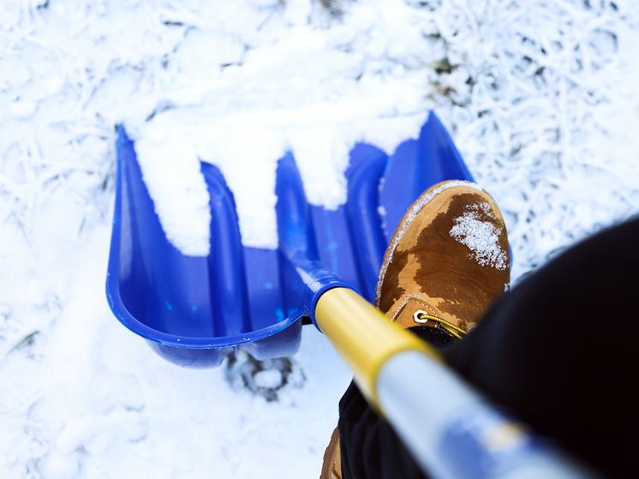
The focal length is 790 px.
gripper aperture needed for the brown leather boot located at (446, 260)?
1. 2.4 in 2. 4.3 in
2.
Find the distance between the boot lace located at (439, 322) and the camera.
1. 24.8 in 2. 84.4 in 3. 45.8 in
1.
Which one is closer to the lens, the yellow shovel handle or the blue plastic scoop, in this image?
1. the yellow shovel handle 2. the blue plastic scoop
1.
